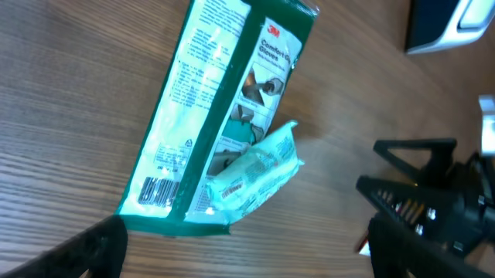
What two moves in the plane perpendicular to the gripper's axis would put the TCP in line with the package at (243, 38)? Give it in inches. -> left: 0.2 in, then up: 2.0 in
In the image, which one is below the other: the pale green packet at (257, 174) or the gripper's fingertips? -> the gripper's fingertips
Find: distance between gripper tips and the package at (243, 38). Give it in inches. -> about 8.4 in
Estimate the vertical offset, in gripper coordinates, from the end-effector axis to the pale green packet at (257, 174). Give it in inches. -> down: 3.2 in
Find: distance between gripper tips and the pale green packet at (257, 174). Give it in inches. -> about 7.0 in
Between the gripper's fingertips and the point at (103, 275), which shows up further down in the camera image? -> the point at (103, 275)
